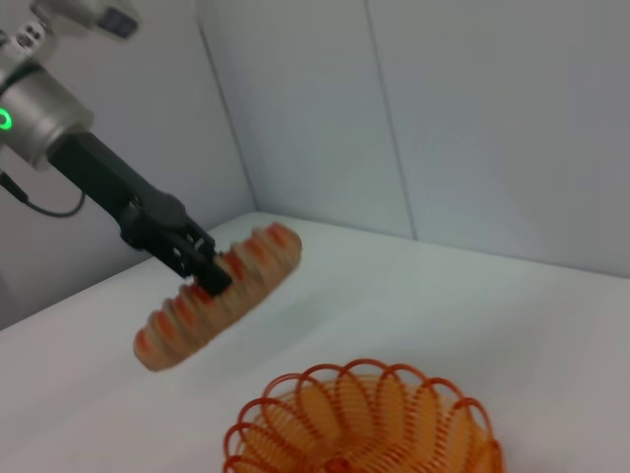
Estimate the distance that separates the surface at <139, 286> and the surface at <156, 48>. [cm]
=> 37.4 cm
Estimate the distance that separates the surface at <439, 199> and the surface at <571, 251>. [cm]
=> 16.1 cm
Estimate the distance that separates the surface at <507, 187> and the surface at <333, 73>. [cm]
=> 27.1 cm
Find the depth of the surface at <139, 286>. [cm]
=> 87.7 cm
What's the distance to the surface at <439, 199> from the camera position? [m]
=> 0.670 m
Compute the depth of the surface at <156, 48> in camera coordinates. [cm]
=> 94.4 cm
